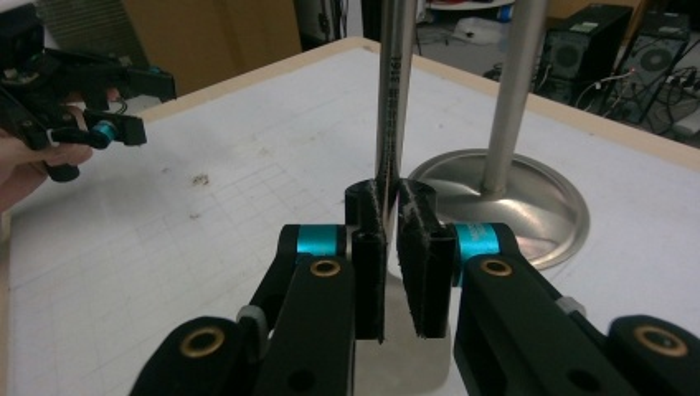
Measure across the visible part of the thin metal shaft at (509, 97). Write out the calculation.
Physical span ≈ 1.7 cm
Edges: (499, 95), (525, 101)
Span in pixels = √((525 − 499)² + (101 − 95)²) = 27 px
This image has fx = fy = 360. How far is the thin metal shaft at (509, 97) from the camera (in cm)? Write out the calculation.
Distance from the camera = focal length × physical span / span in pixels = 360 × 1.7 / 27 = 22.7 cm
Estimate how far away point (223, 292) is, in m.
0.262
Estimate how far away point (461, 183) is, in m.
0.312
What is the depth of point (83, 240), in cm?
31.9
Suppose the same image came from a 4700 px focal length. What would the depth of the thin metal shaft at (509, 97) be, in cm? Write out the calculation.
Distance from the camera = focal length × physical span / span in pixels = 4700 × 1.7 / 27 = 295.9 cm
